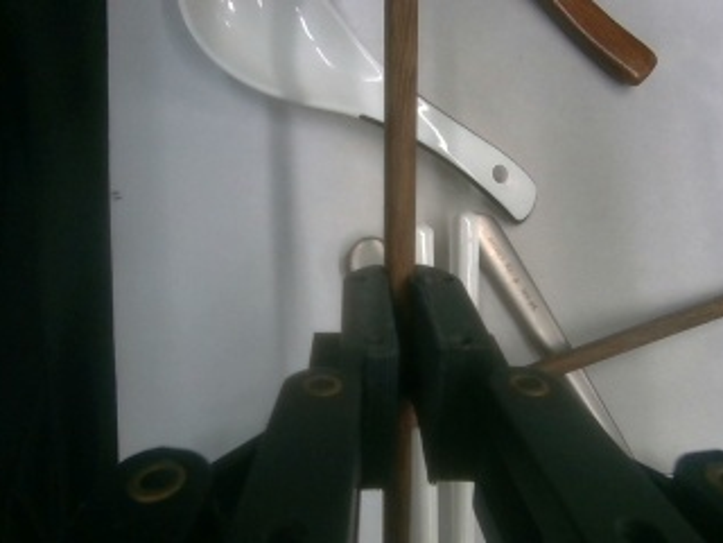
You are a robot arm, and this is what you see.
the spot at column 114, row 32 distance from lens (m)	0.154
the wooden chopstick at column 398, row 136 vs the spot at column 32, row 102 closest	wooden chopstick at column 398, row 136
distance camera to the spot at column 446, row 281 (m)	0.095
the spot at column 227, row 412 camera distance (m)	0.153
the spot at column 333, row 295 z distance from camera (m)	0.162
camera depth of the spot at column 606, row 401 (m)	0.179
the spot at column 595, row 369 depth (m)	0.179
